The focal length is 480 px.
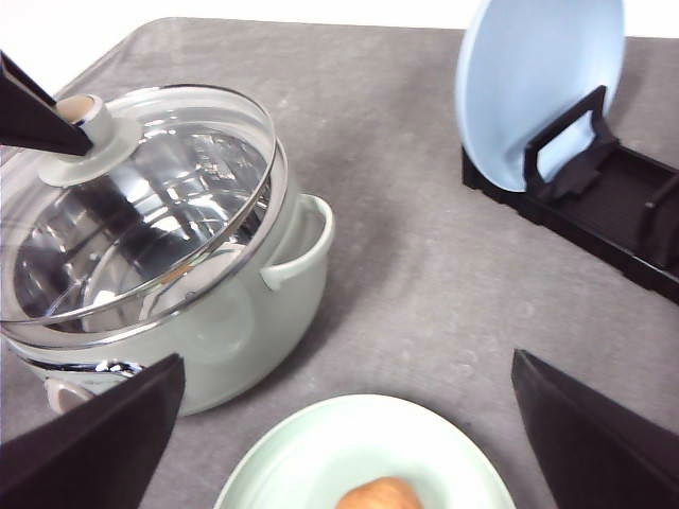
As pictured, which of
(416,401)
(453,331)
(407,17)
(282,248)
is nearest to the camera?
(282,248)

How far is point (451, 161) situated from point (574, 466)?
1.489 feet

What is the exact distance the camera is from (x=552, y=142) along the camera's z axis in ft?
1.497

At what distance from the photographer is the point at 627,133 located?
1.619ft

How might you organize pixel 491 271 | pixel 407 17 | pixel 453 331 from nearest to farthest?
pixel 453 331 → pixel 491 271 → pixel 407 17

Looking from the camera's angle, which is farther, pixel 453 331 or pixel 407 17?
pixel 407 17

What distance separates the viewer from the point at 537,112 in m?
0.445

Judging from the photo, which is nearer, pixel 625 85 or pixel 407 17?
pixel 625 85

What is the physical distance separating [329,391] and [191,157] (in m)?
0.240

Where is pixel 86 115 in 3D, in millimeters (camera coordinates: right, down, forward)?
(-135, -71, 248)

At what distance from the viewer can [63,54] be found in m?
0.880

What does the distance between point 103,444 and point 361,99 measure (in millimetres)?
591

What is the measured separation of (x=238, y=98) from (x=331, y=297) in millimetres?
189

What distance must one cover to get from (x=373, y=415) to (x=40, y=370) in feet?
0.747

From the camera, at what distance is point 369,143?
565 millimetres

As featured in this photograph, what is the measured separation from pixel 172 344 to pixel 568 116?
364 millimetres

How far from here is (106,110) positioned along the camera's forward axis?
0.261m

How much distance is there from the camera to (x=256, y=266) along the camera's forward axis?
1.028 feet

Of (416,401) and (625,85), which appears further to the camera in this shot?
(625,85)

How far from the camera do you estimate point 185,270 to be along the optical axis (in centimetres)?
29.0

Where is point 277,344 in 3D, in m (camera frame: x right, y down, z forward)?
(-0.054, 0.069, 0.363)

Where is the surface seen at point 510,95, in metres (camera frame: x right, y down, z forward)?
(0.142, -0.138, 0.422)

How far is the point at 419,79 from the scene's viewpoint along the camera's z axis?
0.626 m
